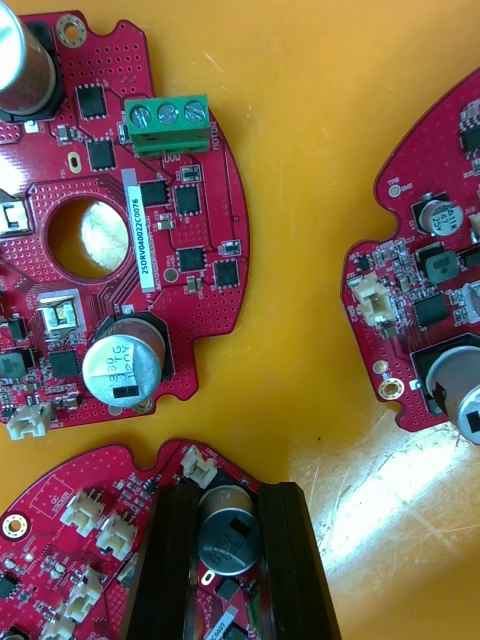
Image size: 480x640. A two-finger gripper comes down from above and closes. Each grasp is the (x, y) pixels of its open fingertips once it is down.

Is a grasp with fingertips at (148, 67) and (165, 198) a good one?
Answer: Yes

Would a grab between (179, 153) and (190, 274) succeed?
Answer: No

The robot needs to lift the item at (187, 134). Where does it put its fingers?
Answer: [[164, 53], [174, 207]]

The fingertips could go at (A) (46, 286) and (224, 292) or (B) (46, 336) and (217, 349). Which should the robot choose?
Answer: B

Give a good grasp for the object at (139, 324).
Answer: [[54, 312], [206, 387]]

